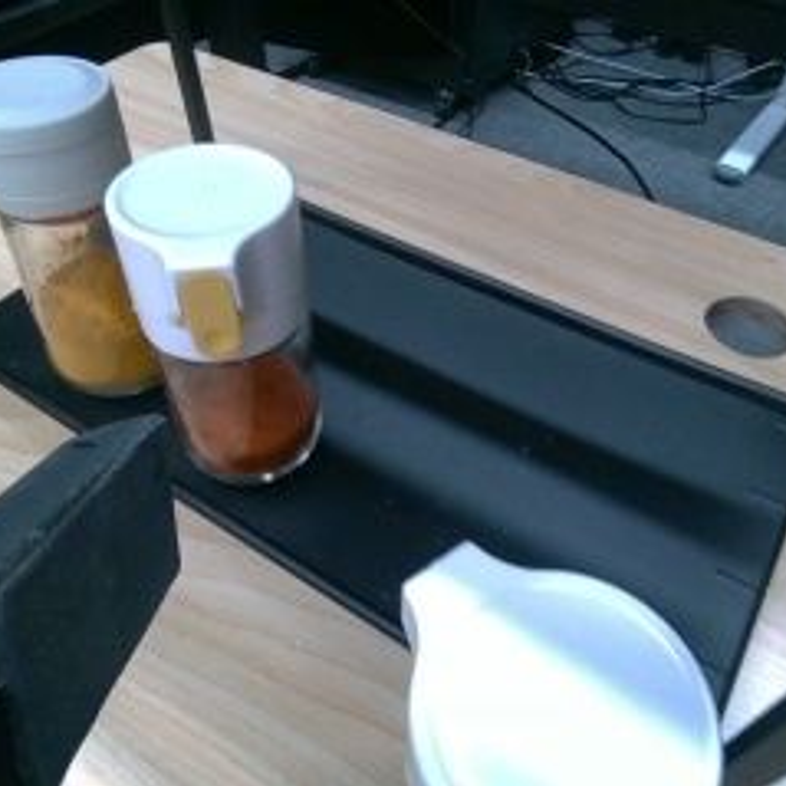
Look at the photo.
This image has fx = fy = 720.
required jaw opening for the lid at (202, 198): 0.055 metres
